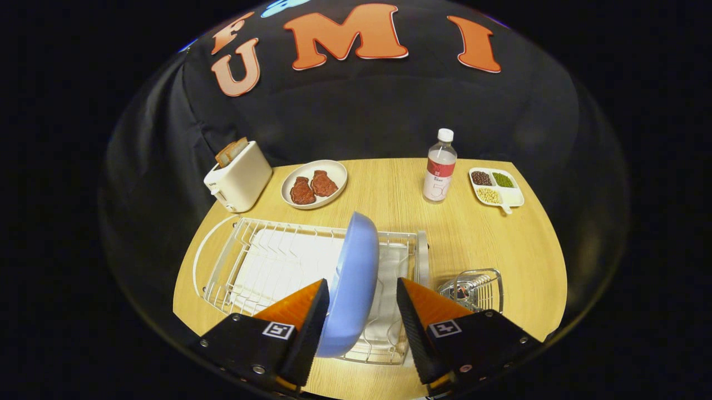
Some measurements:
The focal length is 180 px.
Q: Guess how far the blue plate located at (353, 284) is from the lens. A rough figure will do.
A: It's about 11 centimetres away.
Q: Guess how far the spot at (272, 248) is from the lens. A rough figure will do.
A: It's about 36 centimetres away.
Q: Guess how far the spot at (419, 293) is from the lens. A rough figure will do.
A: It's about 11 centimetres away.
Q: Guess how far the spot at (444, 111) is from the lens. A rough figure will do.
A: It's about 44 centimetres away.
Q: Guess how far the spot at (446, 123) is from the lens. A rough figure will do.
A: It's about 46 centimetres away.
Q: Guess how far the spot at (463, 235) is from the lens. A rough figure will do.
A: It's about 32 centimetres away.
